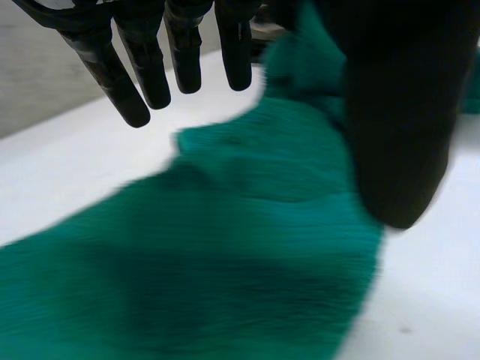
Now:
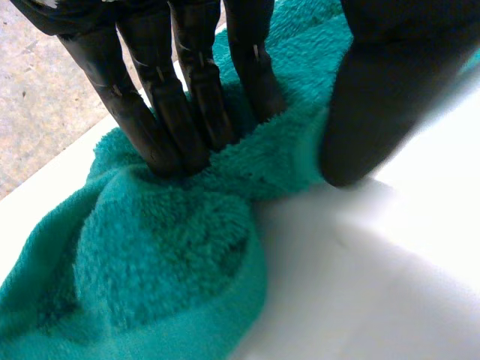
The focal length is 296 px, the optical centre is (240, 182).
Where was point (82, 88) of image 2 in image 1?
out of view
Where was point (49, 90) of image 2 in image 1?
out of view
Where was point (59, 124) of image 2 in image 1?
out of view
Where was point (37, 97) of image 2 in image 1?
out of view
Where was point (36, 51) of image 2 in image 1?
out of view
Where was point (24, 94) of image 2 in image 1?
out of view
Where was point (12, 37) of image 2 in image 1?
out of view
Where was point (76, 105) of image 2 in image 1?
out of view
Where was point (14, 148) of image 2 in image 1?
out of view
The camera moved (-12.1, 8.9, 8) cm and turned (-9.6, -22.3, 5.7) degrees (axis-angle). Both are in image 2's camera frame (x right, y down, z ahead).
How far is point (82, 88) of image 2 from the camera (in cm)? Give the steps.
Match in image 1: out of view, so can't triangulate
Depth by eye ≈ 49.7 cm
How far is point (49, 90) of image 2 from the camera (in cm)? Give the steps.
Match in image 1: out of view, so can't triangulate
Depth by eye ≈ 47.2 cm
